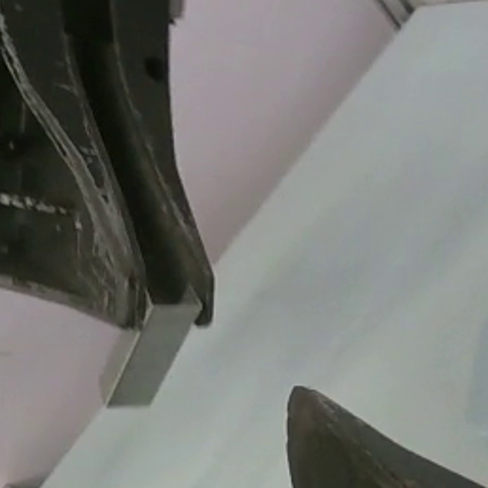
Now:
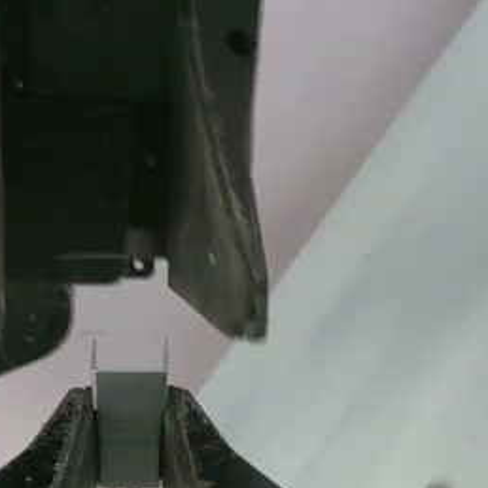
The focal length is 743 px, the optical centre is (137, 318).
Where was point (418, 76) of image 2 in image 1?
[311, 132]
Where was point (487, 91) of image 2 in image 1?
[369, 151]
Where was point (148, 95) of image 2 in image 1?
hidden
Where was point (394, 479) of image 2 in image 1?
out of view
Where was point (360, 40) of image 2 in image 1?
[261, 95]
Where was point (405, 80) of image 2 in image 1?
[300, 134]
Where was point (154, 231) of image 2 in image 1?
moved
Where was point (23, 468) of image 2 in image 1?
on the gripper
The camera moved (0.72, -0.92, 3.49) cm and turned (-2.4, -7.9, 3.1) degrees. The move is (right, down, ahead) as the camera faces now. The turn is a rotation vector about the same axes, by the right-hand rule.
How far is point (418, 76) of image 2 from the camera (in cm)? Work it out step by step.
In image 1: (311, 132)
Lens distortion: small
With the camera's turn undone = (311, 132) rotated by (2.4, 7.9, -3.1) degrees = (414, 77)
Disparity in x = 414 − 418 = -4 px, too small to triangulate
Estimated depth ≈ 78.8 cm
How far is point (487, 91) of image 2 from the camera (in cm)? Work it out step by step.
In image 1: (369, 151)
Lens distortion: small
With the camera's turn undone = (369, 151) rotated by (2.4, 7.9, -3.1) degrees = (479, 92)
Disparity in x = 479 − 487 = -8 px, too small to triangulate
Estimated depth ≈ 66.8 cm
